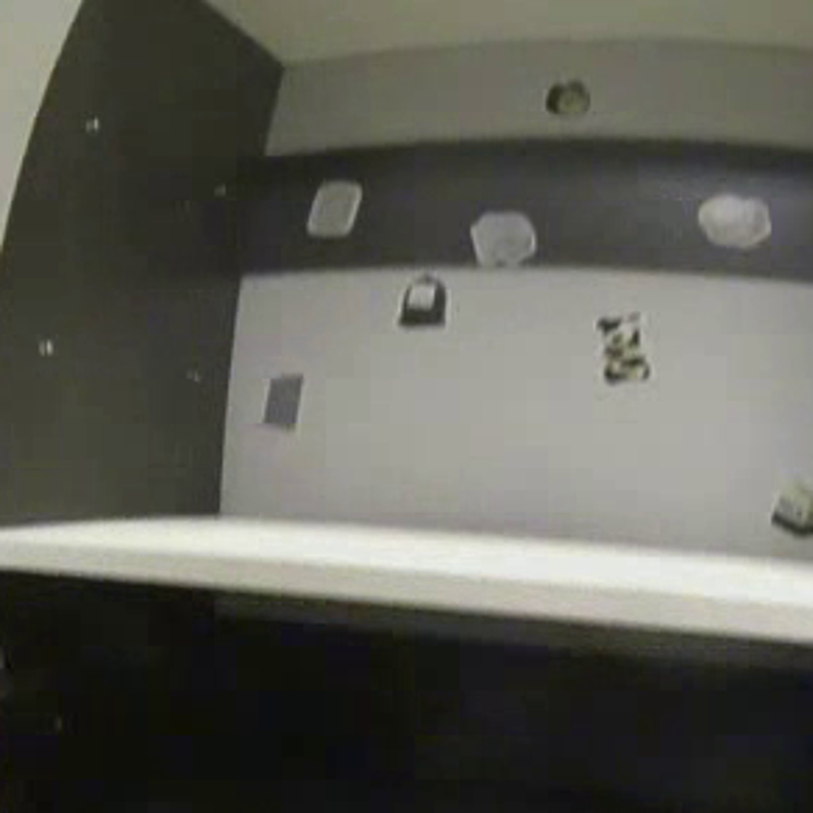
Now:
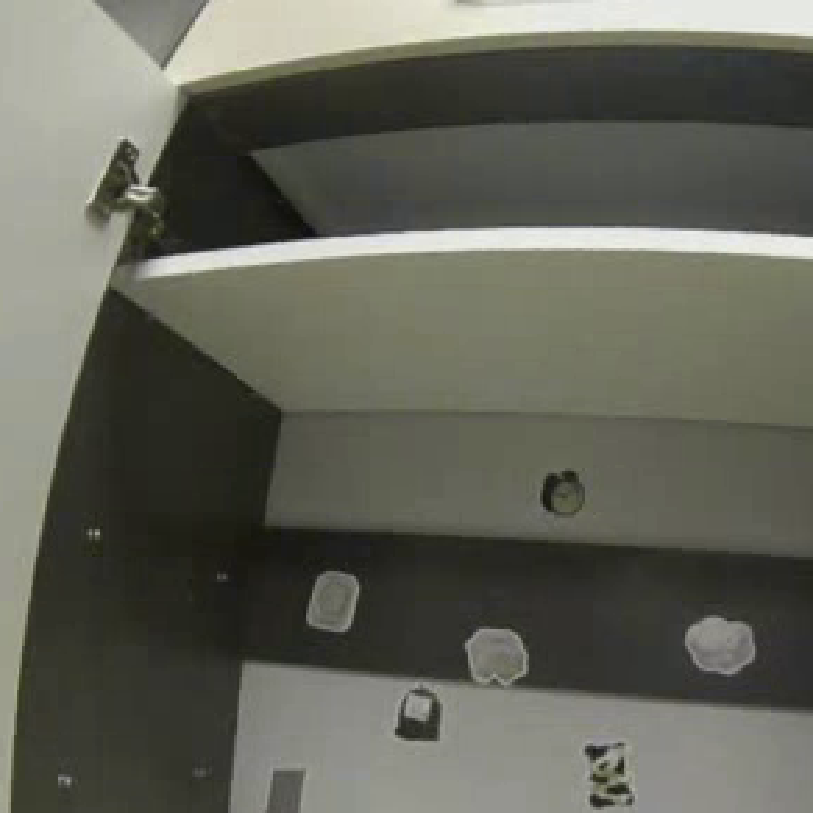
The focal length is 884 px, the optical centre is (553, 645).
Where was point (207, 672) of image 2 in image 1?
[205, 292]
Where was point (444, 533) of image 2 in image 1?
[446, 140]
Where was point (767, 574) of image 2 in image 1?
[780, 163]
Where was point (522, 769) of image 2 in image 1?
[531, 347]
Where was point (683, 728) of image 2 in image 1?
[700, 301]
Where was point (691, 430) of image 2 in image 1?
[693, 52]
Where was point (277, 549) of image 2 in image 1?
[276, 176]
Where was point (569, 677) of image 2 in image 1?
[579, 255]
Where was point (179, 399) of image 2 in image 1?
[183, 47]
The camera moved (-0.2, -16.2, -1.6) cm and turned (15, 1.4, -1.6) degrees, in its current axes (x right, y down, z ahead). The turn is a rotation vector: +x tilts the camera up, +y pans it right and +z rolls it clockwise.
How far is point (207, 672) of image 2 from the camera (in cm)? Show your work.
Same point in image 1: (205, 292)
Lens distortion: too large to triangulate
Estimated depth: about 59.8 cm
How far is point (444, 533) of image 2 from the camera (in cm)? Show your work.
Same point in image 1: (446, 140)
Lens distortion: too large to triangulate
Estimated depth: about 64.8 cm
